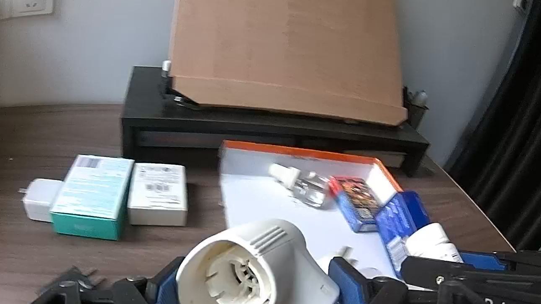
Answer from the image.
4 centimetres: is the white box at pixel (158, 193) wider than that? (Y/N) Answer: Y
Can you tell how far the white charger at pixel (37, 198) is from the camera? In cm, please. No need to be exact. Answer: 25 centimetres
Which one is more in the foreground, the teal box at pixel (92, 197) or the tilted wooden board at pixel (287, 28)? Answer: The teal box
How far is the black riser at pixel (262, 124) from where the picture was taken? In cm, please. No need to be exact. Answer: 37 centimetres
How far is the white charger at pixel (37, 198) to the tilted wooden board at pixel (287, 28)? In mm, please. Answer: 378 millimetres
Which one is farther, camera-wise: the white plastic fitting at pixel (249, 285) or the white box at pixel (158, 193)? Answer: The white box
